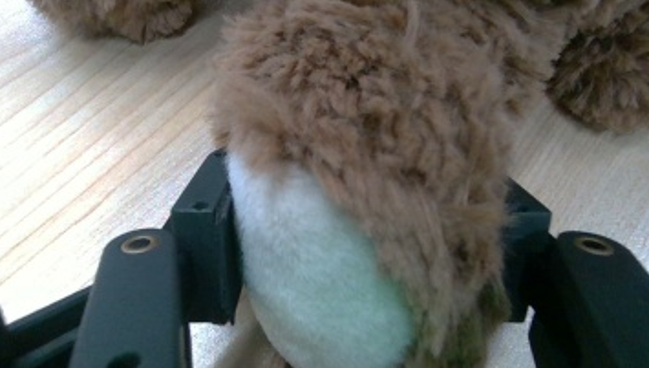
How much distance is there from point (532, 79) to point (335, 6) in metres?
0.045

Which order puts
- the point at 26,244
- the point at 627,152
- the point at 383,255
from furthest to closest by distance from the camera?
the point at 627,152, the point at 26,244, the point at 383,255

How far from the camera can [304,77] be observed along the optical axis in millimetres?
71

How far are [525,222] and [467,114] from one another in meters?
0.023

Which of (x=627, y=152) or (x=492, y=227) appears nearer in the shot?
(x=492, y=227)

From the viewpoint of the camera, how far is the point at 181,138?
12.1cm

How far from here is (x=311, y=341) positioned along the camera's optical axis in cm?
6.9

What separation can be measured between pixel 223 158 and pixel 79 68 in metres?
0.080

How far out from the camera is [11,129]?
120mm

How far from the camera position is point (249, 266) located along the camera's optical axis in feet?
0.242

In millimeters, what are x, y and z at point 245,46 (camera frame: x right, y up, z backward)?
(-15, 27, -78)

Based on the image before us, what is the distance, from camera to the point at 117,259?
67 mm

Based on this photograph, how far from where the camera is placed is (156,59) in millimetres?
135

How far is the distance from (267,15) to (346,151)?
0.036 m

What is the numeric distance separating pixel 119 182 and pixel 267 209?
0.219 feet

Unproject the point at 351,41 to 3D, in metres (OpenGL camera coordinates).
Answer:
(0.005, 0.026, -0.071)

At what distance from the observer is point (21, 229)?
10.6 centimetres

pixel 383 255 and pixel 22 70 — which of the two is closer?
pixel 383 255

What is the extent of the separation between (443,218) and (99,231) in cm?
9.1

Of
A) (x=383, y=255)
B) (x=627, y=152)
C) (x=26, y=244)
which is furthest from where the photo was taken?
(x=627, y=152)

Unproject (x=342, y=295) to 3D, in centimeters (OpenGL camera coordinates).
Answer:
(0.3, -1.9, -6.6)

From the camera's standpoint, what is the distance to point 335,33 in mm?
72

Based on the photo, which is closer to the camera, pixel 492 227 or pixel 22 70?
pixel 492 227
